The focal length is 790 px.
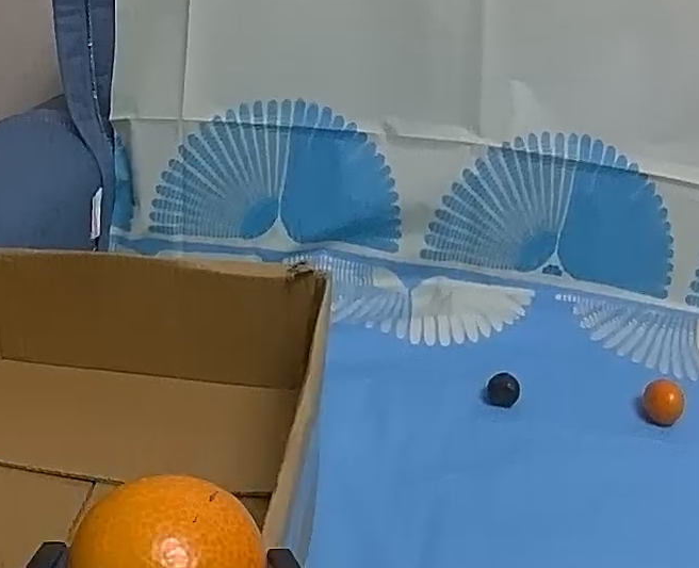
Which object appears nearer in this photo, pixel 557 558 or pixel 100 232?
pixel 557 558

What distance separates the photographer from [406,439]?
2.007 feet

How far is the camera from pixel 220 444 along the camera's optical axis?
54.4 cm

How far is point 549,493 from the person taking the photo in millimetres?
556

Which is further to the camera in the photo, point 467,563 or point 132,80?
point 132,80

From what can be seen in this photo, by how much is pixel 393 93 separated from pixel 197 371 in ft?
1.234

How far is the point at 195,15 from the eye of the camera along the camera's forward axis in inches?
32.38

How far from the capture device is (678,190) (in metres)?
0.802

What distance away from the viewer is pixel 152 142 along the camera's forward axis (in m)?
0.848

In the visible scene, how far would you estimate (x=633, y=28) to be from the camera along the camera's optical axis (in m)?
0.772

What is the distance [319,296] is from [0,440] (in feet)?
0.829

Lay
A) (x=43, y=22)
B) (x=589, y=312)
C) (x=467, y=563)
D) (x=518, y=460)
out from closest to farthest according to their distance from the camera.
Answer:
(x=467, y=563), (x=518, y=460), (x=589, y=312), (x=43, y=22)

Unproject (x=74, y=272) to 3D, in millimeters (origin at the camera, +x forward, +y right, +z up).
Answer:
(585, -209, 11)

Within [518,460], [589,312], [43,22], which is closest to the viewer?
[518,460]

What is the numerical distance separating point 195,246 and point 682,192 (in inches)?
21.20

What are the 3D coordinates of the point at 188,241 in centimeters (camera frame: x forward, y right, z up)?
(87.1, -17.7, 4.8)

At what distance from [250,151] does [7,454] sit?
44.3 centimetres

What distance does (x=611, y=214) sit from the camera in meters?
0.817

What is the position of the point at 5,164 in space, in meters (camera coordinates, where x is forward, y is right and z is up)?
(0.731, -0.333, 0.125)

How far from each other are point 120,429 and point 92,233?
13.03 inches

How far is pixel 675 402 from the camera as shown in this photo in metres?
0.629

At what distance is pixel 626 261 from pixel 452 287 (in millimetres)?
196
